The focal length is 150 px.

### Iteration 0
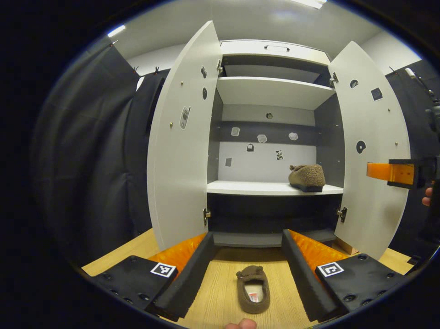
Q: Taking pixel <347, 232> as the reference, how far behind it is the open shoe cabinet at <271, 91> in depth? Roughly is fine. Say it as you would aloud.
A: Twenty-six centimetres

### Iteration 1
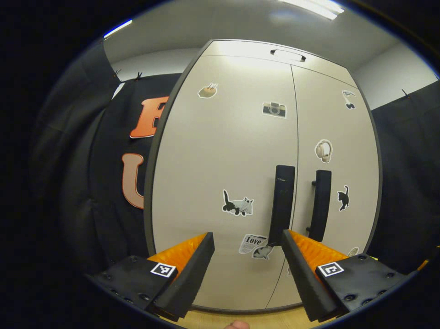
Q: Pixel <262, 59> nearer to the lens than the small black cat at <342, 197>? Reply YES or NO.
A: NO
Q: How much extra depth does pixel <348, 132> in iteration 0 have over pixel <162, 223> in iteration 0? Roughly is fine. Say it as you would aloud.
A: Twelve centimetres
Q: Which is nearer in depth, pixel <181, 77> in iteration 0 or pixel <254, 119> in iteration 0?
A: Pixel <181, 77> in iteration 0
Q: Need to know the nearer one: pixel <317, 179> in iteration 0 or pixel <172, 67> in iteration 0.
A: Pixel <172, 67> in iteration 0
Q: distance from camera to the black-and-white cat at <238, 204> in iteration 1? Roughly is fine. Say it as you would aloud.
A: Twenty-four centimetres
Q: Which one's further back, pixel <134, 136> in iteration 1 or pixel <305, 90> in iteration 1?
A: Pixel <134, 136> in iteration 1
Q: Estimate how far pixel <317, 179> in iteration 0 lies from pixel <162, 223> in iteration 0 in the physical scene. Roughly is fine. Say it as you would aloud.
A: Forty centimetres
